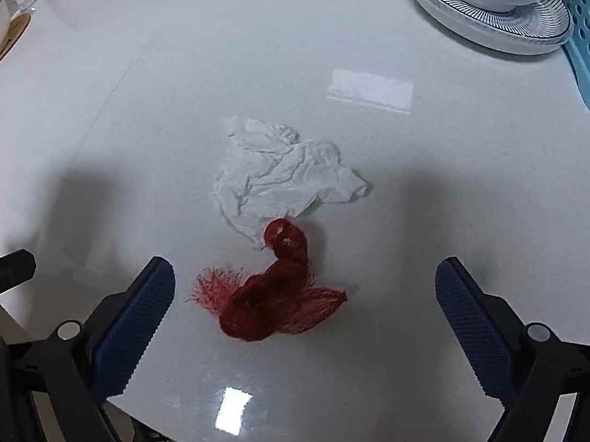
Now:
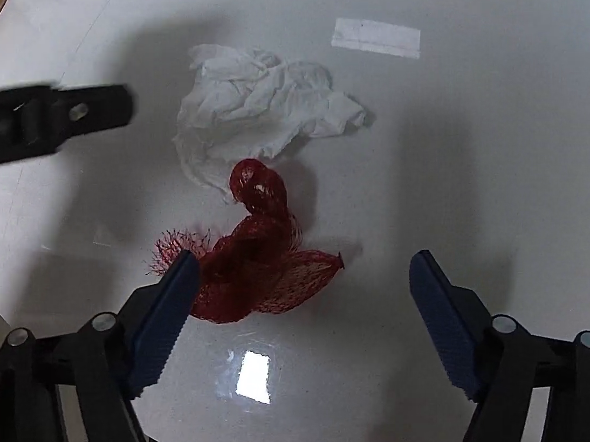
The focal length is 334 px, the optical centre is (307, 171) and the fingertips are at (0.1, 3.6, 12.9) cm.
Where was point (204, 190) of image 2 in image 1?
[237, 237]
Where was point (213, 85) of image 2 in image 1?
[246, 153]
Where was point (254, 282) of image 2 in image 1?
[277, 310]
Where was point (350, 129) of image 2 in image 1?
[354, 198]
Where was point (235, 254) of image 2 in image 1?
[264, 289]
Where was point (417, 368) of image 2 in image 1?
[409, 383]
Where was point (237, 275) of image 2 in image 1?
[264, 305]
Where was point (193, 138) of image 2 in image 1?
[229, 195]
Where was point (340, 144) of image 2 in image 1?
[346, 208]
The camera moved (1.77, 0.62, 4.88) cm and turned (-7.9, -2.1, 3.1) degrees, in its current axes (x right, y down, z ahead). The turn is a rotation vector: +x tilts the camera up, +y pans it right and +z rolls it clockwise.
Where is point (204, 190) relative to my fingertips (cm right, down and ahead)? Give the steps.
Match in image 1: (237, 237)
Lens distortion: small
Corrected for the turn = (237, 237) rotated by (7.9, 2.1, -3.1) degrees = (253, 193)
Shift in x = 253 - 204 = 49 px
Pixels from centre = 253 - 307 = -54 px
Depth = (focal length × move right - pixels from centre × move ahead) / shift = (334 × 1.77 - (-54) × 4.88) / 49 = (591.18 - (-263.52)) / 49 = 854.7 / 49 = 17.4 cm
Right of the camera ≈ -5.6 cm
Down from the camera ≈ 1.0 cm
From the fingertips = (right, down, depth) - fingertips = (-5.6, 1.0, 17.4) - (0.1, 3.6, 12.9) = (-5.7, -2.6, 4.5) cm
Between the fingers? no
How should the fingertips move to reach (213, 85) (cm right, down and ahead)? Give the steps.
Match in image 1: (246, 153)
Lens distortion: too large to triangulate
Depth ≈ 18.0 cm
Right of the camera ≈ -5.3 cm
Down from the camera ≈ -4.9 cm
From the fingertips = (right, down, depth) - fingertips = (-5.3, -4.9, 18.0) - (0.1, 3.6, 12.9) = (-5.4, -8.5, 5.1) cm
Between the fingers? no
